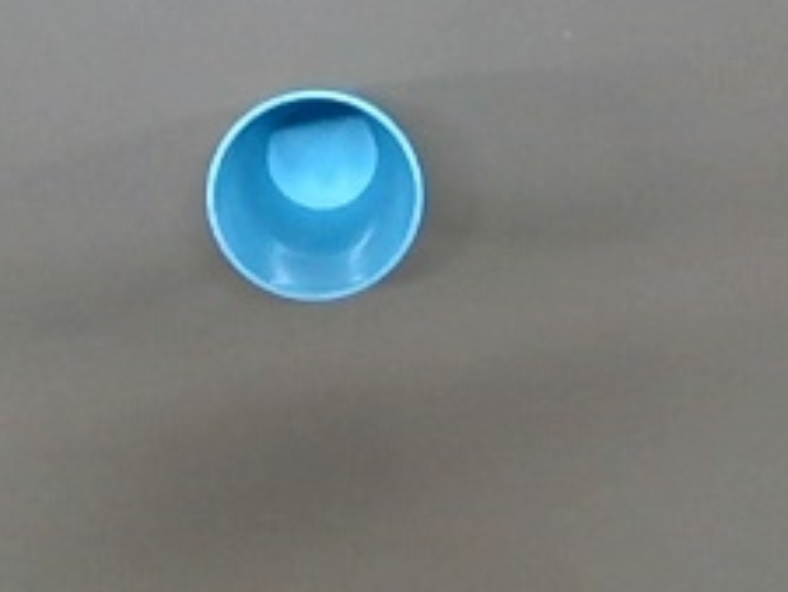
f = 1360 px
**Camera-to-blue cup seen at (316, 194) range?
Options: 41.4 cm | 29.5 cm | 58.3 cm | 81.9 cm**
58.3 cm

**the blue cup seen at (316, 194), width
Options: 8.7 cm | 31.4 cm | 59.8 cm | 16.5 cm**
8.7 cm

